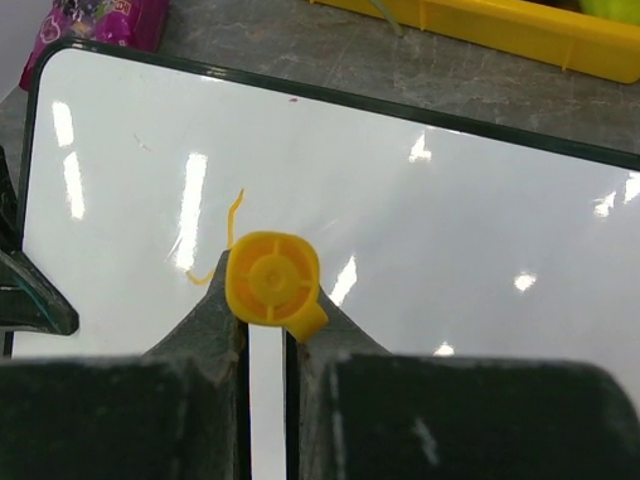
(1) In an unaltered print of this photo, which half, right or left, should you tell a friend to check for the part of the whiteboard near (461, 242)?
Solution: right
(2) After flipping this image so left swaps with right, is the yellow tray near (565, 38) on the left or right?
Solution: left
